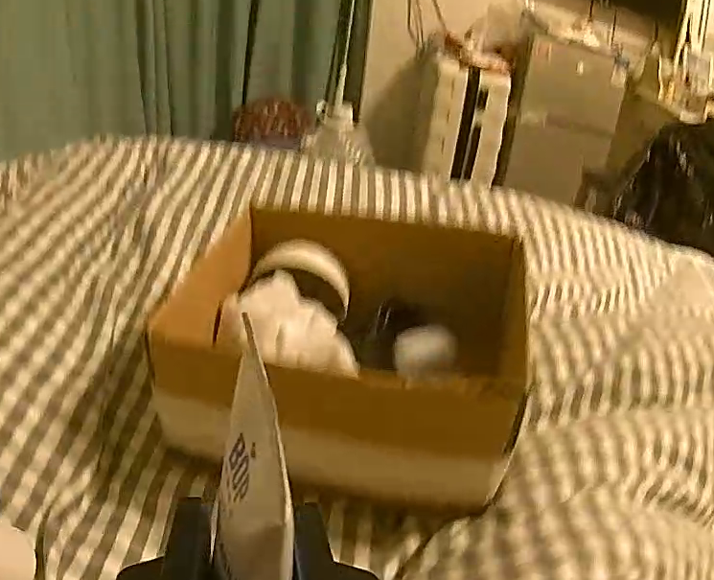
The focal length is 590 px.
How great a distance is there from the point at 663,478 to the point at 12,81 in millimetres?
1445

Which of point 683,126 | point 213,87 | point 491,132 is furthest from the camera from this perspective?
point 213,87

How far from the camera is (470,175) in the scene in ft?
6.461

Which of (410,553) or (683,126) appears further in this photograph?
(683,126)

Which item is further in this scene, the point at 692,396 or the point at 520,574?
the point at 692,396

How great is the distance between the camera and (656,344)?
0.462 metres

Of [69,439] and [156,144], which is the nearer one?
[69,439]

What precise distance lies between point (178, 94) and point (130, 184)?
192.3cm

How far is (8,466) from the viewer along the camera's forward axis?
10.66 inches

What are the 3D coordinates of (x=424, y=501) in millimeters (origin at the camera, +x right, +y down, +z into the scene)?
(40, 115, 312)

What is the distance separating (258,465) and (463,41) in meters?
2.132

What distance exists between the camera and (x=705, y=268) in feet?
2.294

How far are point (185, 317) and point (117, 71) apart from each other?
1.936 m

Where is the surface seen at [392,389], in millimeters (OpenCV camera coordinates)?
(17, 46, 274)

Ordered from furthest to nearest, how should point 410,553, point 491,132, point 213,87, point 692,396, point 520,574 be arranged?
point 213,87 > point 491,132 > point 692,396 > point 410,553 > point 520,574

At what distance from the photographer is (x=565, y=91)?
185.9 centimetres

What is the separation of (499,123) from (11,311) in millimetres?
1774

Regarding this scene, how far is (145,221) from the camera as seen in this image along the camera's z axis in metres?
0.509

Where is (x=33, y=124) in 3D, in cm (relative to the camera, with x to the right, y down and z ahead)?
(-80.0, -45.0, 130.5)

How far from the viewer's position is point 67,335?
1.182 feet

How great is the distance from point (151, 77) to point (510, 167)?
4.569ft

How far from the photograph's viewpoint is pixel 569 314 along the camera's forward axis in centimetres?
52.8

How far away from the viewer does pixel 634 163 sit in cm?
142.2
